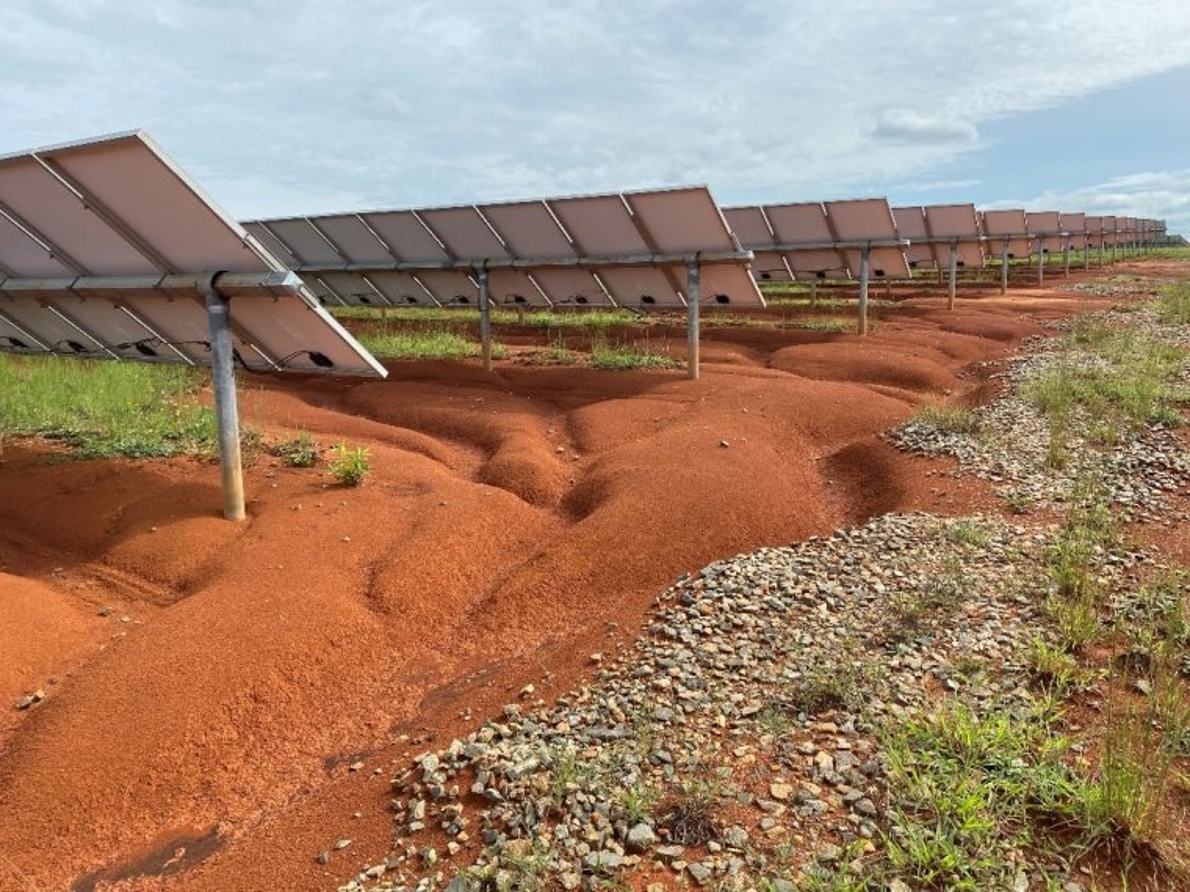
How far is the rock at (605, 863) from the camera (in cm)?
321.7
